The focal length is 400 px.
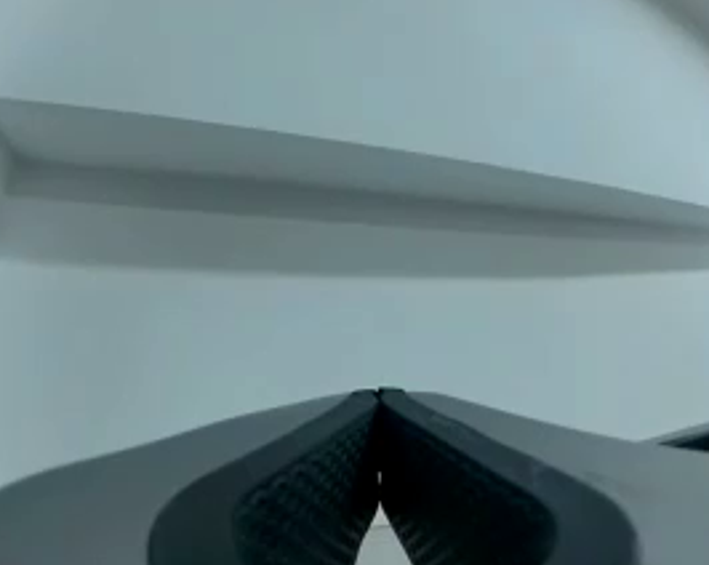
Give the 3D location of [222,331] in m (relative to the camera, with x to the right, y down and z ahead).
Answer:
(-0.180, 0.071, 0.547)

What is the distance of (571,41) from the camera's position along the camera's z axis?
865mm

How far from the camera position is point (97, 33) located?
1.316 ft

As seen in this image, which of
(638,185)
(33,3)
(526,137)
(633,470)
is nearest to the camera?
(633,470)

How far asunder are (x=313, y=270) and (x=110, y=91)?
14.70 inches

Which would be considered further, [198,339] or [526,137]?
[526,137]

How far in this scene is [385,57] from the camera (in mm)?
575

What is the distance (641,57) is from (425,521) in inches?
63.04

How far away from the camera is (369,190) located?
2.185ft

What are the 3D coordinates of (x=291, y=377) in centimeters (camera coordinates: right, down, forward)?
(-8.8, 13.4, 56.9)

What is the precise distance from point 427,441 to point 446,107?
61.1 cm

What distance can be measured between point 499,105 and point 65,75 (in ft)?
2.244

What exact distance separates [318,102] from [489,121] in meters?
0.311

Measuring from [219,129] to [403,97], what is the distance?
11.25 inches

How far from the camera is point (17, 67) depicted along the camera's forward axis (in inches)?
13.89

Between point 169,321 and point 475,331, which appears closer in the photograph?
point 169,321

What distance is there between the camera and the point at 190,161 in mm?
524

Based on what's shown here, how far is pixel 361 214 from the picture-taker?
670 millimetres

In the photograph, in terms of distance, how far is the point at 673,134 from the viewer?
957 millimetres

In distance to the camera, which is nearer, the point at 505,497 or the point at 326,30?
the point at 505,497

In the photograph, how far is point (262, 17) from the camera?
0.504 m

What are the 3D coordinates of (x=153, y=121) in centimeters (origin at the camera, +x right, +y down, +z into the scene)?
(-24.6, -18.6, 42.6)

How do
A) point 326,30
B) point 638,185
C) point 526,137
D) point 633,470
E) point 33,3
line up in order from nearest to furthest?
1. point 633,470
2. point 33,3
3. point 326,30
4. point 526,137
5. point 638,185
